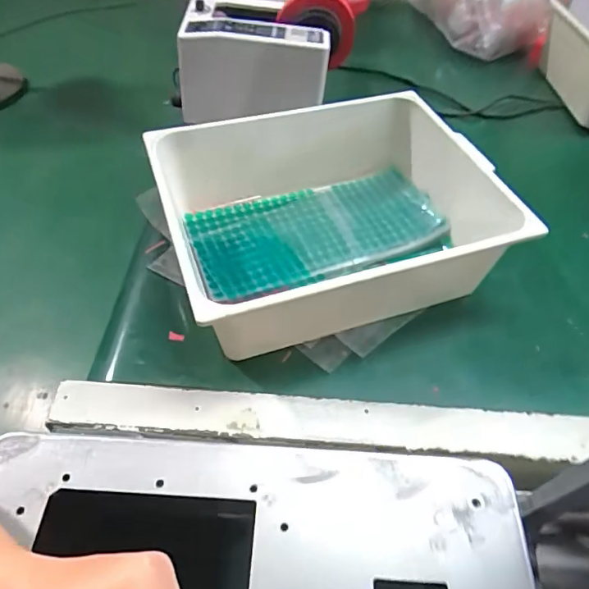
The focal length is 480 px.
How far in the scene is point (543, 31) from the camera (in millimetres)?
943

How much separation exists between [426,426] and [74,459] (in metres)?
0.313

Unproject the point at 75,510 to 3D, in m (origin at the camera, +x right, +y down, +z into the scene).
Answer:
(-0.137, 0.135, 0.298)

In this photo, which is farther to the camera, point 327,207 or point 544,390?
point 327,207

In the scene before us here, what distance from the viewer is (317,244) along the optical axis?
0.588 metres

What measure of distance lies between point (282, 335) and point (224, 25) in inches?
16.43

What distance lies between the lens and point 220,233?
590 millimetres

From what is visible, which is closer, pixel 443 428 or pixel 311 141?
pixel 443 428

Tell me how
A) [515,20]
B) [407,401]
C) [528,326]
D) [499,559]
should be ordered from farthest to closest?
[515,20] → [528,326] → [407,401] → [499,559]

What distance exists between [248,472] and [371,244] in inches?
14.18

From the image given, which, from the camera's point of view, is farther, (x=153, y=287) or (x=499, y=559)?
(x=153, y=287)

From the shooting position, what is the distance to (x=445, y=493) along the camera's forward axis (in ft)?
1.002

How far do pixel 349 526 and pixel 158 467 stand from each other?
126mm

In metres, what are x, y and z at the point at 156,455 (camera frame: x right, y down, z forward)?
(-0.091, 0.106, 0.315)

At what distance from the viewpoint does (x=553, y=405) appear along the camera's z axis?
0.502m

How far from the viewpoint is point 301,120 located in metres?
0.621

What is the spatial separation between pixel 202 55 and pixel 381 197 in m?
0.334

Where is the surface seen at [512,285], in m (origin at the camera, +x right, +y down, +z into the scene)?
(0.261, -0.011, 0.572)

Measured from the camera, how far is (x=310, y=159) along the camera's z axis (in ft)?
2.407

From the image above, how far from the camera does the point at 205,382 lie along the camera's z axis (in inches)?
19.06

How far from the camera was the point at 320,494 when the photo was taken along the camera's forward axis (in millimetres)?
303

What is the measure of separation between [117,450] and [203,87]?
2.188 ft

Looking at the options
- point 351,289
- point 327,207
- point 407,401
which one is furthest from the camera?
point 327,207
